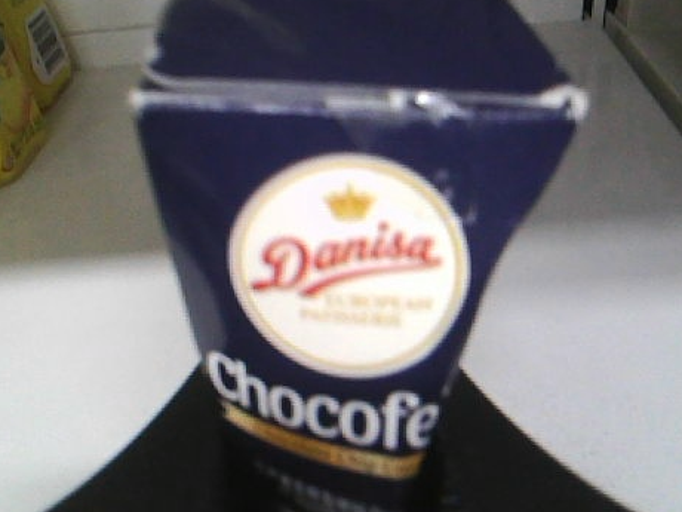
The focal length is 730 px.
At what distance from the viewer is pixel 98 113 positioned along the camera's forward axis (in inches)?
13.07

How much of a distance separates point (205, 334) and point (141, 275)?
168 mm

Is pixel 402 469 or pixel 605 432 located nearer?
pixel 402 469

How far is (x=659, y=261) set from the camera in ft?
0.708

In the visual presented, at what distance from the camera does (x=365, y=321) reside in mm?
65

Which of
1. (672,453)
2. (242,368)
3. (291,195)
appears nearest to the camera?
(291,195)

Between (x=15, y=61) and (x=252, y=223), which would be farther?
(x=15, y=61)

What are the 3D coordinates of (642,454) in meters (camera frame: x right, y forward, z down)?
(0.066, 0.168, 0.044)

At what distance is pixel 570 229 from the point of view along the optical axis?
0.232 metres

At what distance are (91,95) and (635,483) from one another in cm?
28.9

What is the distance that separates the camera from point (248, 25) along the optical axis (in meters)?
0.063

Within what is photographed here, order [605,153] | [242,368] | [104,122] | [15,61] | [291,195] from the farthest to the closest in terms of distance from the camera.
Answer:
[104,122], [15,61], [605,153], [242,368], [291,195]

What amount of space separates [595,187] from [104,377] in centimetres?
16.7

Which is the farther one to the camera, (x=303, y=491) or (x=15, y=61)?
(x=15, y=61)

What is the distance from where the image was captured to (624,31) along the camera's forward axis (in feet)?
1.105

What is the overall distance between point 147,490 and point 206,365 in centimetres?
1.9

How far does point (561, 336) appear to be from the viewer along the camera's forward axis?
0.198 m

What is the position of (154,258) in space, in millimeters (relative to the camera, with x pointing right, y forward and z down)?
(-62, 243, 1)

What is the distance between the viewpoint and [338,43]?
0.061 metres

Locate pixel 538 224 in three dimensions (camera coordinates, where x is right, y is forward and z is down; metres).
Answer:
(0.063, 0.235, -0.010)

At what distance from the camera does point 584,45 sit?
1.091ft

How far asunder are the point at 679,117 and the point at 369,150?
0.840 feet

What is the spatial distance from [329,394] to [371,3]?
3.6 cm
